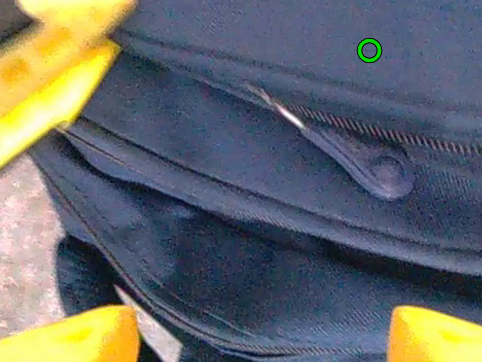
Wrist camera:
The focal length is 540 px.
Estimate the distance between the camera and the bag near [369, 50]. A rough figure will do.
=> Approximately 14 centimetres.
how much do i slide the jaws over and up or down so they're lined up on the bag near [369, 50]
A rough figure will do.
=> 3 centimetres to the right, 3 centimetres up.
